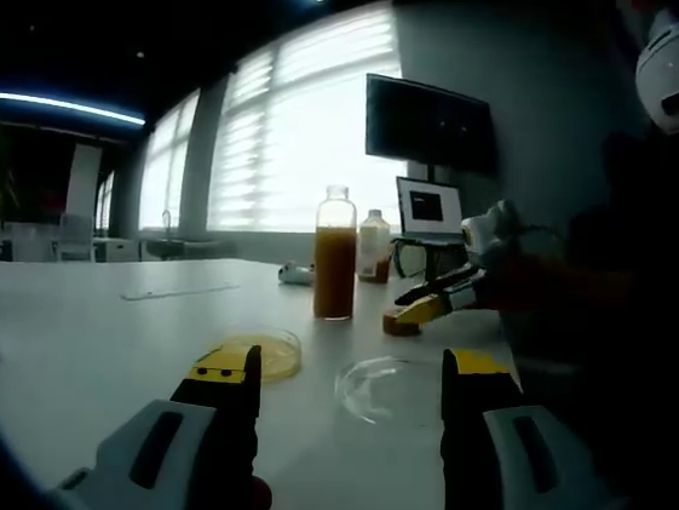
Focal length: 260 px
Query: i need the depth for the surface at (278, 253)
In meters, please. Just the number.
Result: 1.74
Query: Quick one: depth of the surface at (410, 356) (meters)? Just the number.
Result: 0.27
Query: How distant is the surface at (303, 252) from the surface at (251, 299) (meters)? Just the number.
Result: 1.15
Query: Which would the camera see as farther away: the surface at (251, 299) or the surface at (225, 331)?
Result: surface at (251, 299)
Query: How far does the surface at (303, 252) lie from the point of view of this shot (meters)? Just the number.
Result: 1.65
Query: the camera and the surface at (263, 114) less than 3 m apart?
Result: Yes.
